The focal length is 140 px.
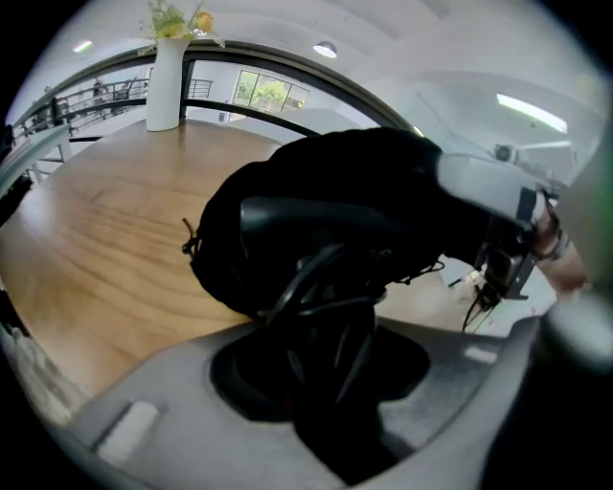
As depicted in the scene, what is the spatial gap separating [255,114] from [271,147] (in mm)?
229

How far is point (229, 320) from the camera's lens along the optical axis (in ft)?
0.32

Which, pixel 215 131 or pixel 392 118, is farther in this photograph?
pixel 392 118

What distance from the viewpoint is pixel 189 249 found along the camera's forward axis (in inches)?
4.77

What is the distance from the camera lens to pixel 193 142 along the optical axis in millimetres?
226

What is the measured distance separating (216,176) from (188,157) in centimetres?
8.9

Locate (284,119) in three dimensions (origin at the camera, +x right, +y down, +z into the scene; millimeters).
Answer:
(-100, -465, 434)

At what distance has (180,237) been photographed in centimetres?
11.4

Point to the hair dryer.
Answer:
(315, 219)

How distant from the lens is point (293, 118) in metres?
1.51

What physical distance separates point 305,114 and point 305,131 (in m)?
1.63

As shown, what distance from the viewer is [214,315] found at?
0.09 metres

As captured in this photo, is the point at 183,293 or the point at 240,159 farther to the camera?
the point at 240,159

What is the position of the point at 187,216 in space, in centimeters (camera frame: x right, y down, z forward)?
(-13.7, -3.0, 12.9)

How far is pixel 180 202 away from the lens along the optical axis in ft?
0.44

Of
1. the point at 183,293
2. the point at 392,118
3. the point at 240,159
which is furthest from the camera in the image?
the point at 392,118

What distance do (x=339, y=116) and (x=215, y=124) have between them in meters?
1.97

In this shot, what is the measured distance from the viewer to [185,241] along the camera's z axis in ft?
0.38
